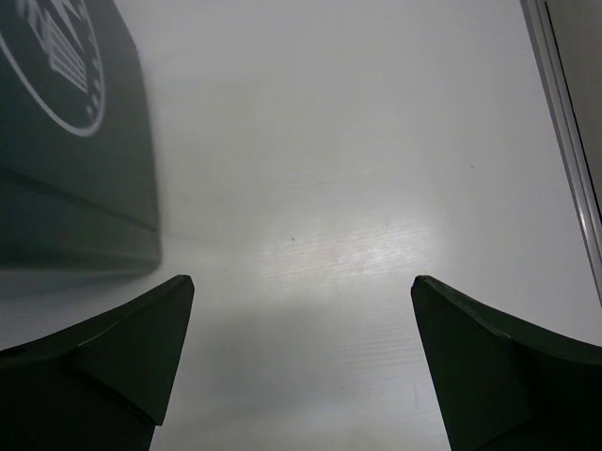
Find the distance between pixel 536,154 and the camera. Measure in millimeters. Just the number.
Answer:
411
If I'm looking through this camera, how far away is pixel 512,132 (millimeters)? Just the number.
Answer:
415
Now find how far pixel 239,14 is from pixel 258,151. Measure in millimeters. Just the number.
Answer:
167
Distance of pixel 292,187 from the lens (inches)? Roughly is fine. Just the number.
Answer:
15
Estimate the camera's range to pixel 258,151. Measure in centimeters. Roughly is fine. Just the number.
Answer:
39
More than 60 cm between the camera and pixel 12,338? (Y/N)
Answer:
N
